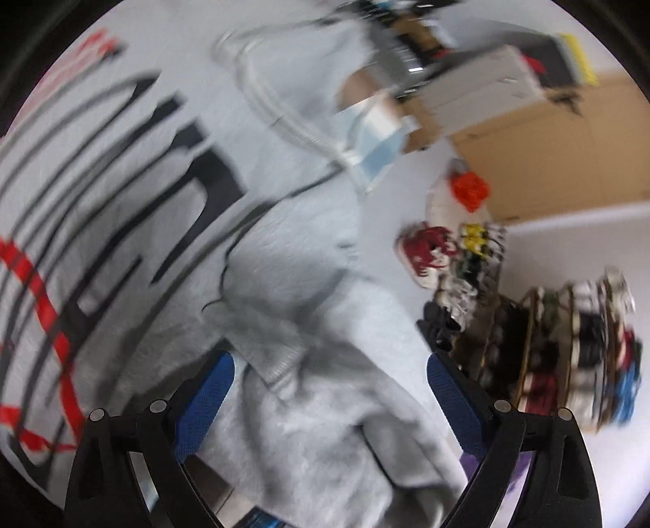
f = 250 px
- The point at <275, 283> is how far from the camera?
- roughly 15.6cm
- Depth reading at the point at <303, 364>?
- roughly 13.6cm
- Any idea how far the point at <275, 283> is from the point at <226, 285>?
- roughly 3.1cm
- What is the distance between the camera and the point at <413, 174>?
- roughly 106.6cm
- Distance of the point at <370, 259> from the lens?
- roughly 84.8cm
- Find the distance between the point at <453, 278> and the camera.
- roughly 101.1cm
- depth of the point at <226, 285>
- roughly 14.0cm
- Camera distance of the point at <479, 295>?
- roughly 119.5cm
